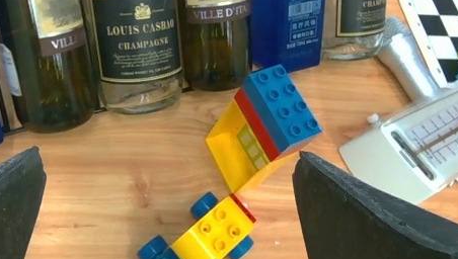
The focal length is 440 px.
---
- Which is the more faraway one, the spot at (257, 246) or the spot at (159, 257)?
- I think the spot at (257, 246).
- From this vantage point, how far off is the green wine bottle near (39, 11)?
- Roughly 32 cm from the viewpoint.
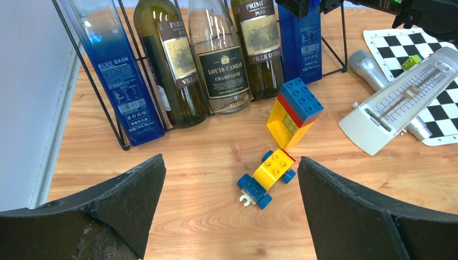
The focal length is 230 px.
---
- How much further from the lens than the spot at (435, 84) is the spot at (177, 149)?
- Estimated 11 cm.
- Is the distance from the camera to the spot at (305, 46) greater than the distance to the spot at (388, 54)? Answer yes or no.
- no
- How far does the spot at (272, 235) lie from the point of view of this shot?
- I'd say 38 cm.
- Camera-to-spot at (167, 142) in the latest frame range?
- It's 44 cm away.
